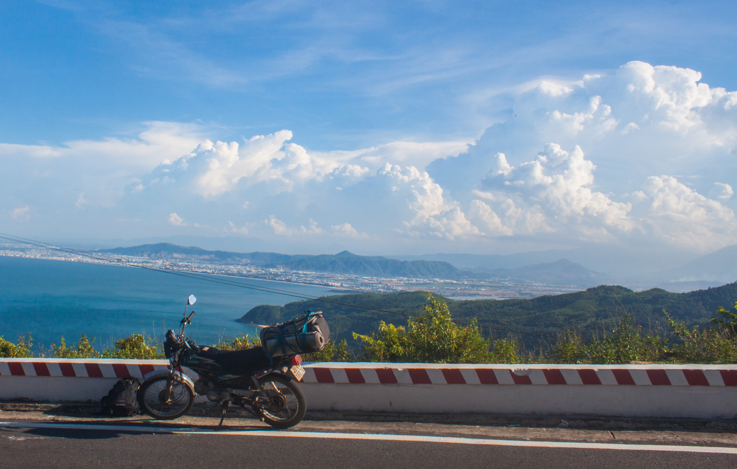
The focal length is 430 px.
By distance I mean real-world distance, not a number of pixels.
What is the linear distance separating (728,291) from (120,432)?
142 feet

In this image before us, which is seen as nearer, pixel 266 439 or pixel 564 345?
pixel 266 439

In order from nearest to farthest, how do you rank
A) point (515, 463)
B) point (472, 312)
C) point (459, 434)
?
point (515, 463), point (459, 434), point (472, 312)

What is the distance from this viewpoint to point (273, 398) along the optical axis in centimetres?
474

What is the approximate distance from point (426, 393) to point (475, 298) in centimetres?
5369

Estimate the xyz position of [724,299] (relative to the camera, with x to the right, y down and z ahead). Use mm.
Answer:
(26809, 4893, 32188)

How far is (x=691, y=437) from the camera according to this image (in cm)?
434

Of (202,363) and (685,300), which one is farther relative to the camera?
(685,300)

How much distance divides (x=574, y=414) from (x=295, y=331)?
130 inches

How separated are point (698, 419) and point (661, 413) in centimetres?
36

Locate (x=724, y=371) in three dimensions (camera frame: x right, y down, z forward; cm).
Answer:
(385, 148, 462)

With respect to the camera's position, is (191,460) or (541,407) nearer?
(191,460)

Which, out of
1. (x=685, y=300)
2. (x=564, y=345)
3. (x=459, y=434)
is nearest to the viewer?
(x=459, y=434)

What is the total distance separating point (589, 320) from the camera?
31.4m

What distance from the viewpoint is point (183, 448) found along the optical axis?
4133mm

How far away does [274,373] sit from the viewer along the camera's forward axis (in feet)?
15.6

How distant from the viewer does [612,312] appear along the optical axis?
31.4m

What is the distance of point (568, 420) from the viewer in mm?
4770

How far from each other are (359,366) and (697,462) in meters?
3.32

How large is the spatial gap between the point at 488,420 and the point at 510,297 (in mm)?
56892

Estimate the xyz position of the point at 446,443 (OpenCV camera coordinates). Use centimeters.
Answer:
(77, 208, 423)

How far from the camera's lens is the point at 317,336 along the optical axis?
14.8 ft

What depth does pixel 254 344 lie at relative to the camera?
25.6ft
